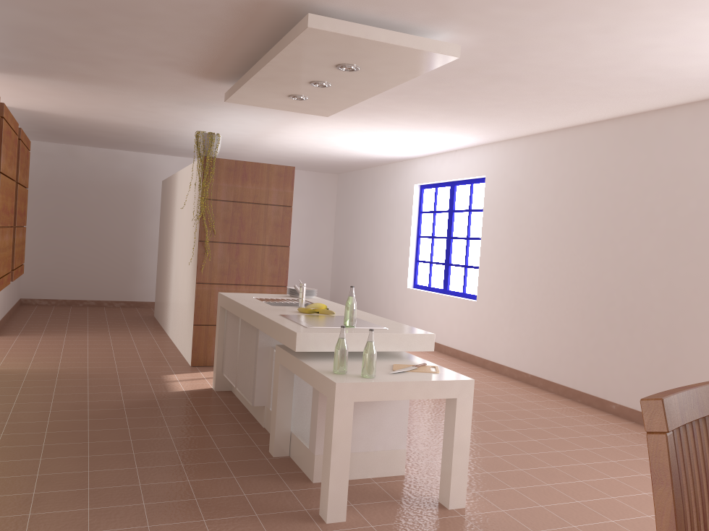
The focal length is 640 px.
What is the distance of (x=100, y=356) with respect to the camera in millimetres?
6304

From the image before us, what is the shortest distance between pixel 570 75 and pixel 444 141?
9.80 feet

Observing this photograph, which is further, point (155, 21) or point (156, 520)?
point (155, 21)

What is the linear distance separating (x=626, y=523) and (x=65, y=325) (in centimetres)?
701

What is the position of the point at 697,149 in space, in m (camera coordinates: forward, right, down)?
(4.73, 2.53, -0.86)

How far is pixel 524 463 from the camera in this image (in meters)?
3.94

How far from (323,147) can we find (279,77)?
4019 millimetres

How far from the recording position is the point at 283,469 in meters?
3.56

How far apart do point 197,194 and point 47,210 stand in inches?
187

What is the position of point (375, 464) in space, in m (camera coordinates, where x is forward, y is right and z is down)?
(3.53, 0.11, 1.09)

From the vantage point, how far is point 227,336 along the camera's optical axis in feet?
16.7

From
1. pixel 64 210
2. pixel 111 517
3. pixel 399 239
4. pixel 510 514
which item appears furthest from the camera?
pixel 64 210

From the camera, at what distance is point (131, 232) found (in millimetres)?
10289

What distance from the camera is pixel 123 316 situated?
30.2ft

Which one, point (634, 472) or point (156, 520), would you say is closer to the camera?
point (156, 520)

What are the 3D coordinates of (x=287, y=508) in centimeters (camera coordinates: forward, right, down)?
(305, -32, 116)

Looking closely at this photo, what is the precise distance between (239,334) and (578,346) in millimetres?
3055

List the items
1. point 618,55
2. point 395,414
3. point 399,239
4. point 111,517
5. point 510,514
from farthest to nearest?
point 399,239, point 618,55, point 395,414, point 510,514, point 111,517

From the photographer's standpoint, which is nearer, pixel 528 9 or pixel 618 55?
pixel 528 9

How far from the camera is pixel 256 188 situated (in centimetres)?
625

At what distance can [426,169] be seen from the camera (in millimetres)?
8539

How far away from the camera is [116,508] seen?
293 centimetres

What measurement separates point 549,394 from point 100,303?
23.7 ft
